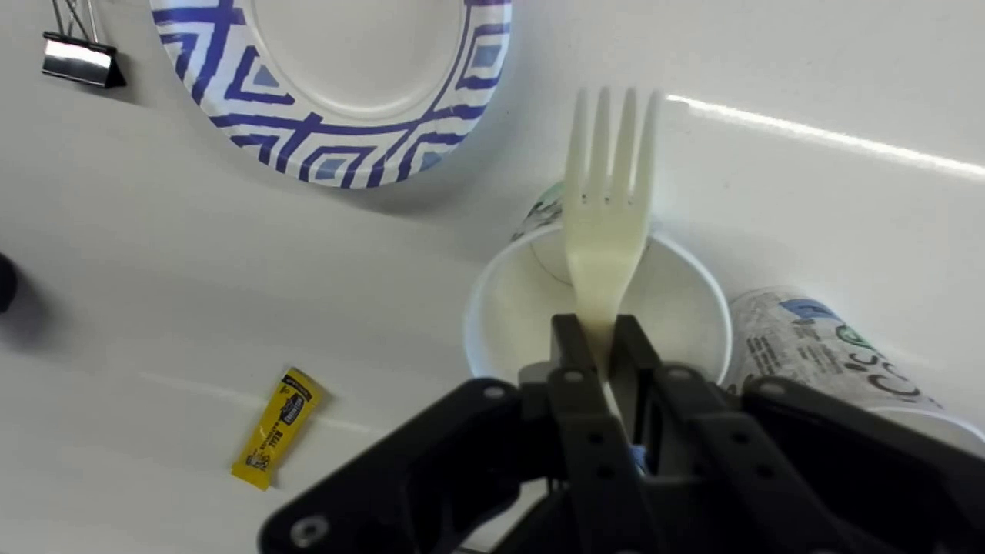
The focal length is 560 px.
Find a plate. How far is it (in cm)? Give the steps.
Pixel: (338, 158)
Endpoints: (190, 94), (494, 94)
Size in pixels = 494 - 190 = 304 px
Real size: about 13.2 cm
Distance = focal length * real size / size in pixels = 560 * 13.2 / 304 = 24.3 cm
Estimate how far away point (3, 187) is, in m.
0.32
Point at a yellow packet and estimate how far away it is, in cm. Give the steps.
Pixel: (276, 430)
Endpoints: (259, 418), (295, 440)
Size in pixels = sqrt((295 - 259)^2 + (440 - 418)^2) = 42 px
Real size: about 2.8 cm
Distance = focal length * real size / size in pixels = 560 * 2.8 / 42 = 37.3 cm
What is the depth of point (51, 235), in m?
0.33
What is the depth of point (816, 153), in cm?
25.8
